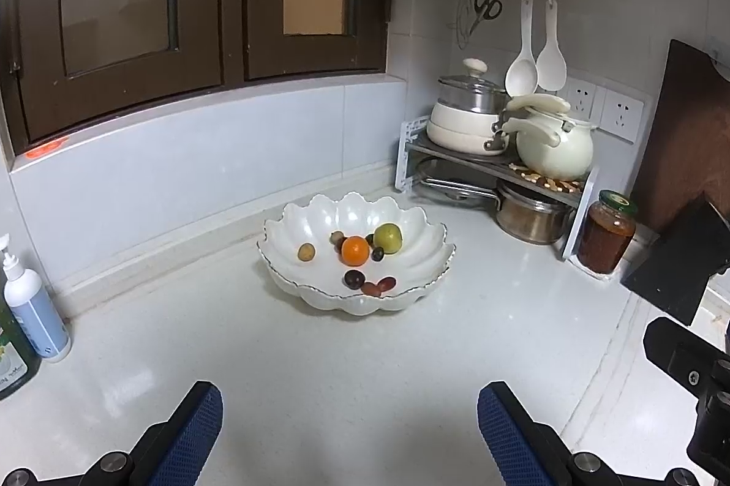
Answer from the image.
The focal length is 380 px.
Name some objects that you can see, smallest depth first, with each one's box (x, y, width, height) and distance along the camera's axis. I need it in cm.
1. white pot: [505, 94, 91, 87], 51.9 cm
2. glass jar: [578, 190, 58, 85], 54.8 cm
3. orange fruit: [341, 236, 30, 31], 56.4 cm
4. green fruit: [373, 223, 30, 32], 58.8 cm
5. white scalloped bowl: [258, 193, 198, 123], 59.2 cm
6. stainless steel pot: [438, 59, 71, 56], 62.4 cm
7. stainless steel pot: [420, 178, 151, 67], 65.3 cm

